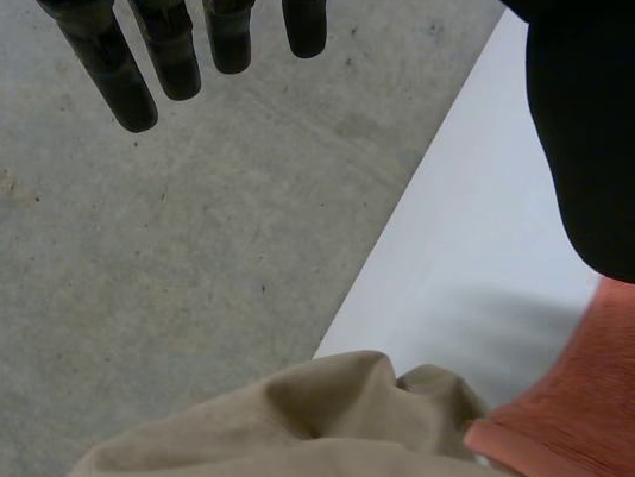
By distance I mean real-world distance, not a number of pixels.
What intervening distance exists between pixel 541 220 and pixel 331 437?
8.11 inches

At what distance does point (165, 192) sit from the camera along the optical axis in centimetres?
55.6

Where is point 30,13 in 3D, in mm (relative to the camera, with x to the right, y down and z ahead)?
(-320, -251, 516)

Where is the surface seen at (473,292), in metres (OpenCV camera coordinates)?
(0.120, 0.041, 0.357)

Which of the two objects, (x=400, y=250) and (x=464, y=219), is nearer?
(x=464, y=219)

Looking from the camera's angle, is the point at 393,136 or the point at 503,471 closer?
the point at 503,471

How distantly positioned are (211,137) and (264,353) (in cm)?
27.6

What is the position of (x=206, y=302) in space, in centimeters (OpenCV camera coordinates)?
(-13.5, 7.8, 57.0)

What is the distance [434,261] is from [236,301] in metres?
0.259

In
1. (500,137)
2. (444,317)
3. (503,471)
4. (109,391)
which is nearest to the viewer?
(503,471)

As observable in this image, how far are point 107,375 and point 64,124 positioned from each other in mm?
293

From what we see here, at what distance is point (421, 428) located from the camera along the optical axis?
23.6cm

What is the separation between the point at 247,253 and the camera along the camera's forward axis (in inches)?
22.89

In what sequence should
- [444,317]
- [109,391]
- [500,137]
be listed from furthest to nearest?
[109,391] → [500,137] → [444,317]

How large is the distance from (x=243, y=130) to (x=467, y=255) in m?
0.322

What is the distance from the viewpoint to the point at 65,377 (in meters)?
0.533

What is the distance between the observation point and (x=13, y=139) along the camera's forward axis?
0.515 meters

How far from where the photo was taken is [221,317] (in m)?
0.575

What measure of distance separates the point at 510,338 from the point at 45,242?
0.491 m

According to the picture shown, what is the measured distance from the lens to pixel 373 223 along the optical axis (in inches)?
24.46

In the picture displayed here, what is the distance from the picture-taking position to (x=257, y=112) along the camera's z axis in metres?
0.581

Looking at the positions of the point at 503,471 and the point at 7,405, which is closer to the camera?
the point at 503,471

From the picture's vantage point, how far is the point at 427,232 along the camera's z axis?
0.489 meters
